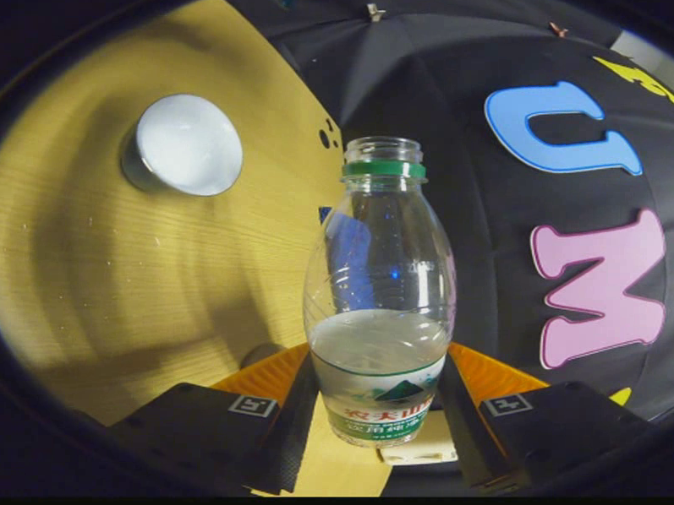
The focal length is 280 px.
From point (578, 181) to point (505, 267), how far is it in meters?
0.272

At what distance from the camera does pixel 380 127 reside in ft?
1.976

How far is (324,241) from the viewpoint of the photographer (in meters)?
0.107

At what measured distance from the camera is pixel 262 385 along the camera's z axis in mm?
97

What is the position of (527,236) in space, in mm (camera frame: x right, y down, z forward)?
(369, -42, 452)

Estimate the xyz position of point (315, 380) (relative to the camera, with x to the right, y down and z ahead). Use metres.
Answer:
(-0.012, 0.068, 0.119)

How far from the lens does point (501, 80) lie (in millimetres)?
469

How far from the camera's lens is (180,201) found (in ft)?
0.525

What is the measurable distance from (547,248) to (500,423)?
510mm

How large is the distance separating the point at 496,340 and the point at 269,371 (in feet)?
1.629

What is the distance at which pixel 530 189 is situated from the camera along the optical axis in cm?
45.6

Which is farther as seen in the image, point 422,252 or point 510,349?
point 510,349

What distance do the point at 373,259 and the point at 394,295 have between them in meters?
0.016

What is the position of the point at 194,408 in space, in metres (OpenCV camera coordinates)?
(-0.049, 0.056, 0.068)

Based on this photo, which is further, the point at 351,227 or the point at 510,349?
the point at 510,349

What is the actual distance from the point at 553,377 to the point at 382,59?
92.0cm

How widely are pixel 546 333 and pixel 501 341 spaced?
0.094m

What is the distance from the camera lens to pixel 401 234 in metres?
0.095

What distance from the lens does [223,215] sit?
0.197 metres

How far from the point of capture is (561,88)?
1.311ft

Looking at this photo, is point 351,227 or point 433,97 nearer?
point 351,227
